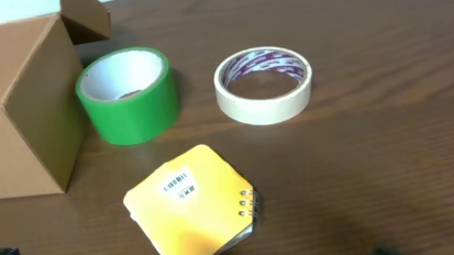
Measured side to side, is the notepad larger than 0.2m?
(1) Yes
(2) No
2

